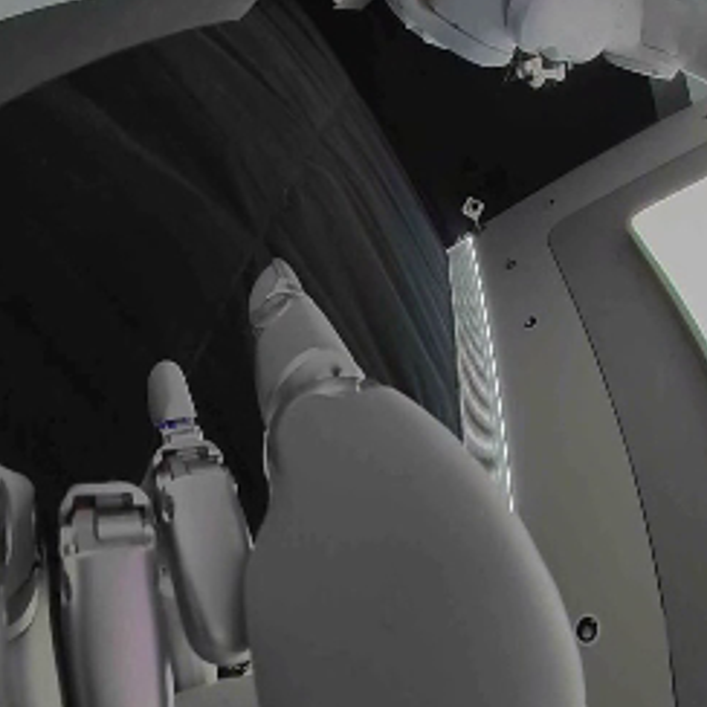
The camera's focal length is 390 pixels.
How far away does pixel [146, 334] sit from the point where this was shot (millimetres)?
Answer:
602 millimetres, roughly.
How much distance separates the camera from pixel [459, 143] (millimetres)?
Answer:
2717 millimetres from the camera.
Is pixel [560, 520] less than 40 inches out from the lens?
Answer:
No
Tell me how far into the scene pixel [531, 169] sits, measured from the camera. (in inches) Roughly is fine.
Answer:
Roughly 107 inches.
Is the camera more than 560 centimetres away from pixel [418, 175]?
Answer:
No
